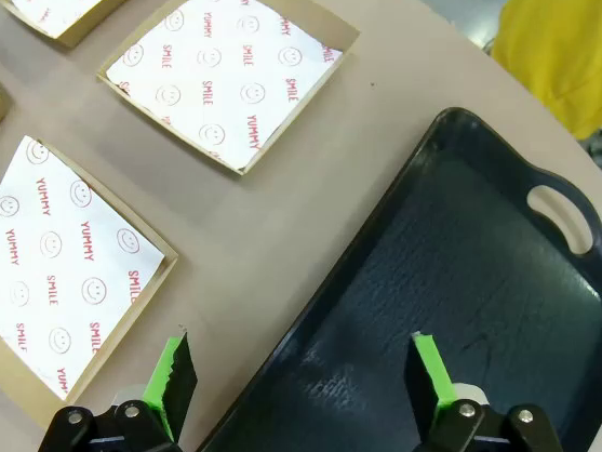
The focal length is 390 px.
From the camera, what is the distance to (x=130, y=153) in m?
0.251

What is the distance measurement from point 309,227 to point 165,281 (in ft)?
0.331

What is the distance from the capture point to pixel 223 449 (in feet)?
0.710

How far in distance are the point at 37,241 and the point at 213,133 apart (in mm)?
144

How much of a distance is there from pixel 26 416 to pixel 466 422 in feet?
0.910

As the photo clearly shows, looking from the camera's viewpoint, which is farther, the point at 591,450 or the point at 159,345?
the point at 591,450

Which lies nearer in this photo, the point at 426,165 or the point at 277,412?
the point at 277,412

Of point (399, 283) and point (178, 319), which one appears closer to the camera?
point (178, 319)

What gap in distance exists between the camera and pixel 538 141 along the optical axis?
1.022ft

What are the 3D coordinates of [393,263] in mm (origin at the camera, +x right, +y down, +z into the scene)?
(63, 25, 260)

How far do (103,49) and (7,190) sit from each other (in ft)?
0.449

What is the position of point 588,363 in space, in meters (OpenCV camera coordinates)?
(0.265, 0.123, 0.274)

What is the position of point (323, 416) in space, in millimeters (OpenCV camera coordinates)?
(15, 123, 232)

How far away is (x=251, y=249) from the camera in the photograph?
0.827 feet

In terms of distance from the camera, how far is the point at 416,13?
0.317 metres

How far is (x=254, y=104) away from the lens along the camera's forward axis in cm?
26.8

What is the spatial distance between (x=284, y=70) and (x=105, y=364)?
0.243m

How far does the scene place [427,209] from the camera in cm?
27.2

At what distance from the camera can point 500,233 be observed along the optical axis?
0.280 m

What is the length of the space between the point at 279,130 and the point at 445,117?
0.121 m

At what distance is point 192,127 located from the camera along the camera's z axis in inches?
10.17
